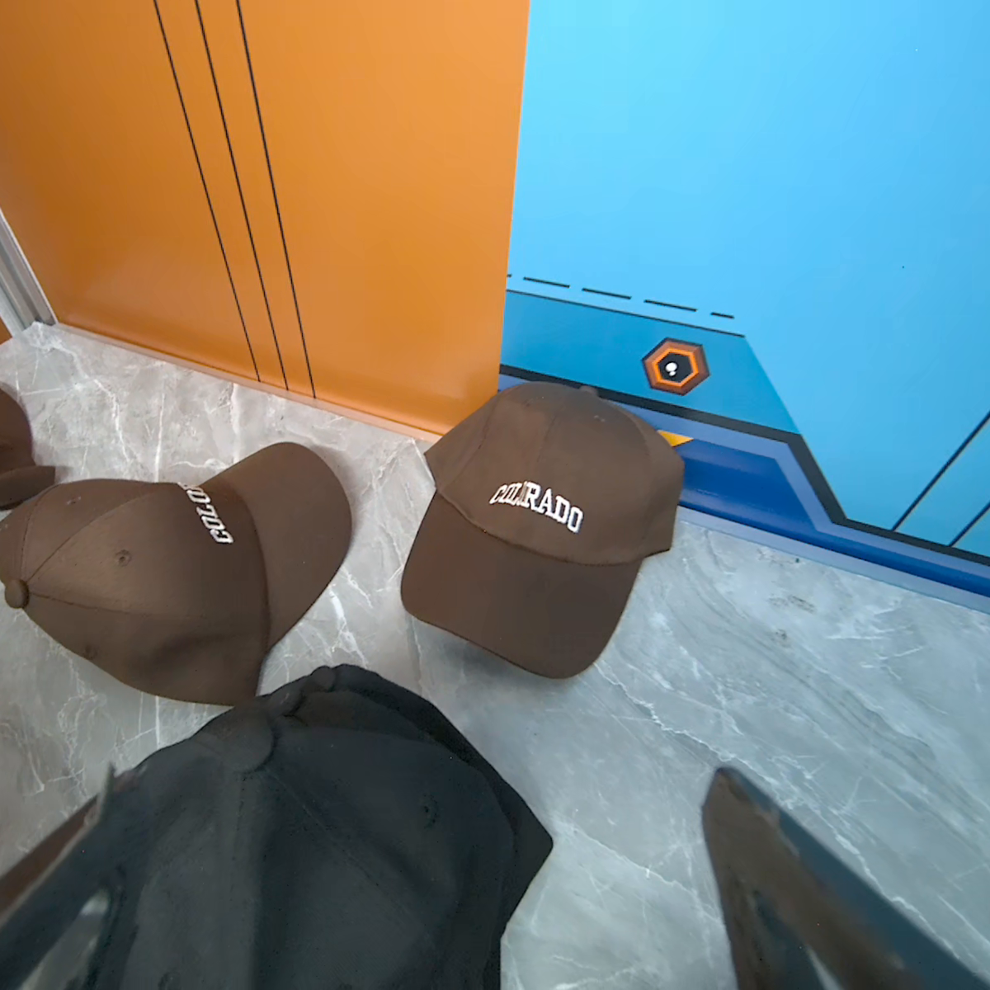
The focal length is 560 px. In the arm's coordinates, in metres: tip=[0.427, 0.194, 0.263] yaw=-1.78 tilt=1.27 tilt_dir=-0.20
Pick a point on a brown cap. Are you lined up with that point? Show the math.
Brown cap: pixel (556, 476)
Where the gripper would land, going straight down: (437, 945)
Offset right in the picture: about 0.083 m
Offset up in the picture: about 0.249 m
Picture right, in the arm's axes = (cos(yaw), sin(yaw)) = (cos(-1.78), sin(-1.78)) = (-0.208, -0.978)
Picture up, in the arm's axes = (-sin(yaw), cos(yaw)) = (0.978, -0.208)
Move = offset right * picture right + offset up * picture up = 0.083 * (-0.208, -0.978) + 0.249 * (0.978, -0.208) = (0.226, -0.133) m
Goal = tip + move = (0.427, 0.194) + (0.226, -0.133) = (0.653, 0.061) m
Distance to move = sqrt(0.226^2 + (-0.133)^2) = 0.262 m
Lined up (within 0.02 m)? 0.262 >= 0.02, so no
